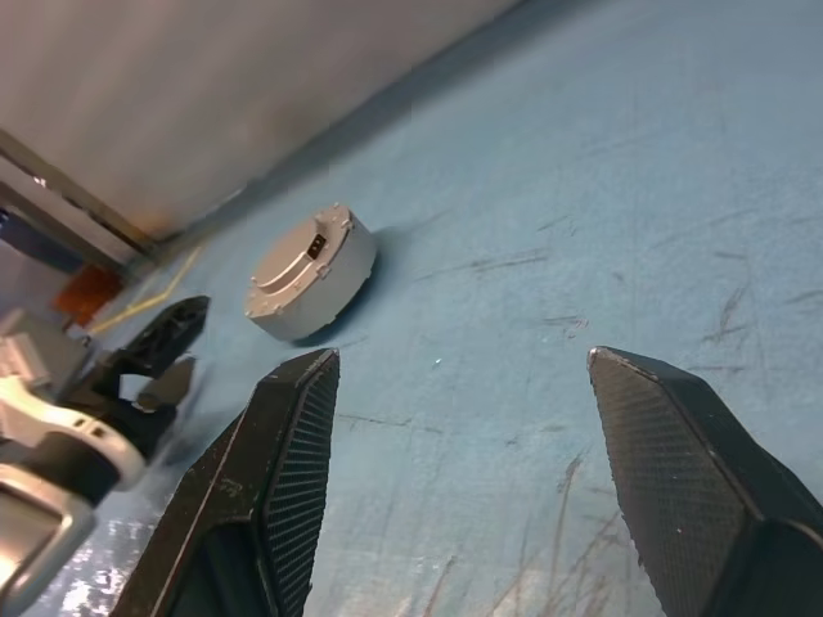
Q: From the camera, how far is the lid at column 298, row 252 (cm)?
A: Approximately 30.4 centimeters
Q: how wide would u say the lid at column 298, row 252 is
Give it in cm.
A: Approximately 8.8 centimeters
